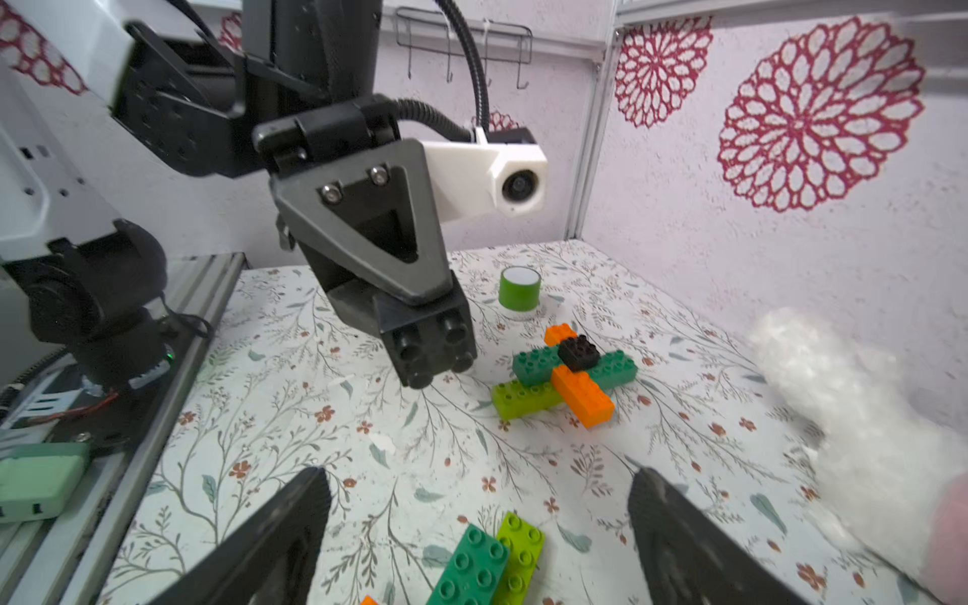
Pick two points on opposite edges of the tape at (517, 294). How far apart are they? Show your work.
Real size ≈ 5.9 cm
Opposite edges: (499, 286), (539, 291)
Size in the image = √((539 − 499)² + (291 − 286)²) = 40 px
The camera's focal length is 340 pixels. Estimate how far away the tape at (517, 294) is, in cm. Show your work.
Distance from the camera = focal length × real size / size in the image = 340 × 5.9 / 40 = 50.2 cm
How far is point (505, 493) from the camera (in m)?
0.297
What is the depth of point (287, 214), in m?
0.130
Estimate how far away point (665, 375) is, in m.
0.441
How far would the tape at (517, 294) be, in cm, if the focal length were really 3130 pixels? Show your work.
Distance from the camera = focal length × real size / size in the image = 3130 × 5.9 / 40 = 461.7 cm
